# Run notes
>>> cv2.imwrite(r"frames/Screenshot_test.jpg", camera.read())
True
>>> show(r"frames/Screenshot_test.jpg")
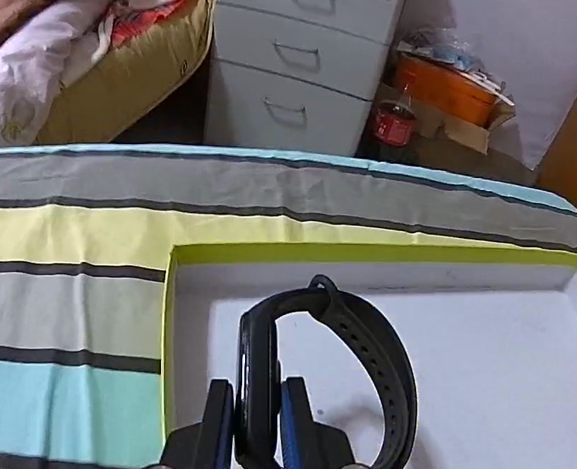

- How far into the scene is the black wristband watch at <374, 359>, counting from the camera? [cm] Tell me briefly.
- 12.9 cm, roughly.
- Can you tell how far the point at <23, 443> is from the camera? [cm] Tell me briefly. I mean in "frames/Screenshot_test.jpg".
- I'd estimate 13.9 cm.
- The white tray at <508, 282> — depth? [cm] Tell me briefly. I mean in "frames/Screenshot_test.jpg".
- Depth: 26.5 cm.
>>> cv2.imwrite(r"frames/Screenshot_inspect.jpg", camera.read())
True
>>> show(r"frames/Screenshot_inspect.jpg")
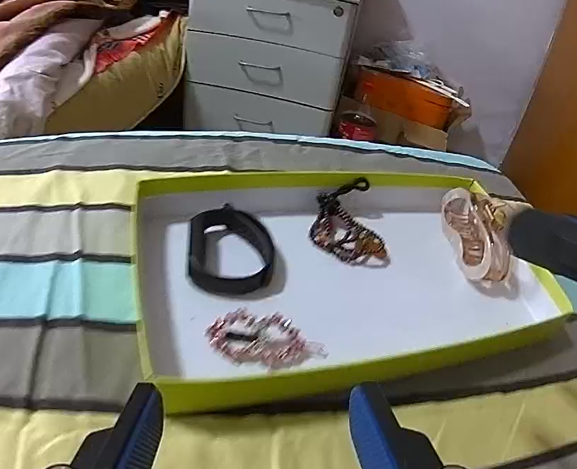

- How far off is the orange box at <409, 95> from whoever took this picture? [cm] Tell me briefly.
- The orange box at <409, 95> sits about 118.0 cm away.
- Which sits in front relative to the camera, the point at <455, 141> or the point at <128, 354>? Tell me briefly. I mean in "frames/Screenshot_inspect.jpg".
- the point at <128, 354>
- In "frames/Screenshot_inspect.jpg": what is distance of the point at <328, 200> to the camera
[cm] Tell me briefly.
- Roughly 31.1 cm.
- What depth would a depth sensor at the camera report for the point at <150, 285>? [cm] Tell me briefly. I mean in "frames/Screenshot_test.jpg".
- The depth is 20.8 cm.
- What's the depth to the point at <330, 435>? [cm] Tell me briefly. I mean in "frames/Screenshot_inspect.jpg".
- Around 19.6 cm.
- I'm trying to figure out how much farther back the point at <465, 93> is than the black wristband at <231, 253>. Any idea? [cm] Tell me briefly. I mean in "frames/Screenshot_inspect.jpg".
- The gap is 106.8 cm.
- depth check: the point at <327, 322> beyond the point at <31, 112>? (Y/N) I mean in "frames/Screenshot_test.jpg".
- N
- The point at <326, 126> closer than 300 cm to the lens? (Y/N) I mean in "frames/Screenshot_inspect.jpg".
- Y
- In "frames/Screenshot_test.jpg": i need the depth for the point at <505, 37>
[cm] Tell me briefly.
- I'd say 111.2 cm.
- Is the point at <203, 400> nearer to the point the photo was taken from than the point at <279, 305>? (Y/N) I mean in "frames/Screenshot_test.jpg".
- N
